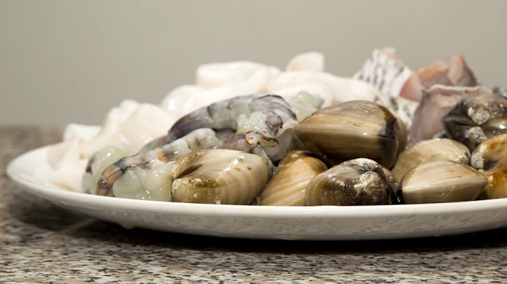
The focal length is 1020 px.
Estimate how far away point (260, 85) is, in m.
0.612
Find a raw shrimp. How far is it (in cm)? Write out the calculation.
Location: (239, 120)
Edge pixels: (141, 150), (296, 118)
Apparent size = sqrt((296 - 141)^2 + (150 - 118)^2) = 158 px
Real size: about 7.7 cm
Depth = focal length * real size / apparent size = 1020 * 7.7 / 158 = 49.7 cm
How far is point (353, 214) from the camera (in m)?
0.416
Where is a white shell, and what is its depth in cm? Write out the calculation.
Location: (442, 183)
Edge pixels: (401, 185), (487, 180)
Apparent size = sqrt((487 - 401)^2 + (185 - 180)^2) = 86 px
Real size: about 3.7 cm
Depth = focal length * real size / apparent size = 1020 * 3.7 / 86 = 43.9 cm
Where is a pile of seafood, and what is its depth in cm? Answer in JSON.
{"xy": [337, 140], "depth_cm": 46.7}
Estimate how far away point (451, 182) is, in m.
0.441
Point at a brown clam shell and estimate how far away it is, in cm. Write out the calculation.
Location: (351, 133)
Edge pixels: (295, 130), (398, 135)
Apparent size = sqrt((398 - 295)^2 + (135 - 130)^2) = 103 px
Real size: about 4.7 cm
Depth = focal length * real size / apparent size = 1020 * 4.7 / 103 = 46.5 cm
